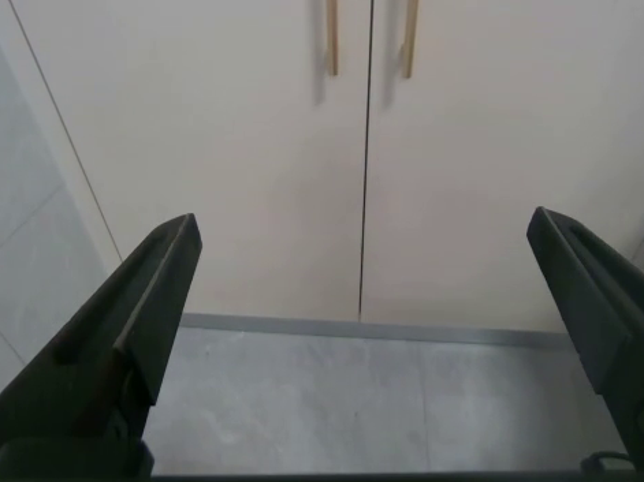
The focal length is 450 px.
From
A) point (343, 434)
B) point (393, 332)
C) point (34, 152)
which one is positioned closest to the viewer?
point (34, 152)

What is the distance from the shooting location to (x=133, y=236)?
2.345 ft

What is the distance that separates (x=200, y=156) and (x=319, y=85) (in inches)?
7.56

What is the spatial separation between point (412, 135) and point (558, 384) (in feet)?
1.938

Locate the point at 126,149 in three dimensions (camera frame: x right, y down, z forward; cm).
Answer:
(-26.5, -12.4, 60.7)

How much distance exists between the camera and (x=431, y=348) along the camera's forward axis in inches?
35.44

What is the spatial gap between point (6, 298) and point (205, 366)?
1.340 ft

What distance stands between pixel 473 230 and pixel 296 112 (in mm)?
307

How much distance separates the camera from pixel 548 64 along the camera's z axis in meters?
0.486

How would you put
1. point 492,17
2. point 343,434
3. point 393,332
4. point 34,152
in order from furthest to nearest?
point 393,332 > point 343,434 > point 34,152 > point 492,17

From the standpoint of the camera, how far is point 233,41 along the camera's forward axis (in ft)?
1.644

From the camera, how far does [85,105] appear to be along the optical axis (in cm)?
57.0

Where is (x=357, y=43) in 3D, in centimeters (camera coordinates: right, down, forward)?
(3.8, -21.8, 49.0)

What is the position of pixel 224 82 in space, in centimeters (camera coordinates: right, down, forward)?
(-11.6, -18.9, 53.5)

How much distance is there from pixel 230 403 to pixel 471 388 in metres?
0.452

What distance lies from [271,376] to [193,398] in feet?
0.490

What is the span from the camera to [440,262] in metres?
0.699

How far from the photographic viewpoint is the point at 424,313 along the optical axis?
785mm

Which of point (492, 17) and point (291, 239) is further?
point (291, 239)

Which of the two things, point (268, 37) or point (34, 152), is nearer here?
point (268, 37)

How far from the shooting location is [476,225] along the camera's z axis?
2.114 feet

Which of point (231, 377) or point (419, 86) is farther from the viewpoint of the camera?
point (231, 377)

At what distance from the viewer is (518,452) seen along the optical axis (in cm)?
73.9
